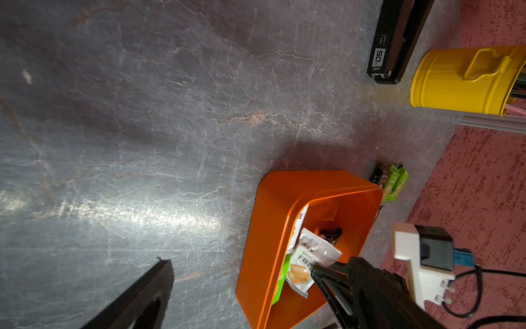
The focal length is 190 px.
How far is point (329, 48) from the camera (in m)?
0.199
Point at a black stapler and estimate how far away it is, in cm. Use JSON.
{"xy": [402, 18], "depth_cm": 21.3}
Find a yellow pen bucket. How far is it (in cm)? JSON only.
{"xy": [464, 80], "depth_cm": 27.0}
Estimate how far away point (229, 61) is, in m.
0.147
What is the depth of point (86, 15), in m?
0.099
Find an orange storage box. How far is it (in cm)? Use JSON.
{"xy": [335, 192], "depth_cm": 19.5}
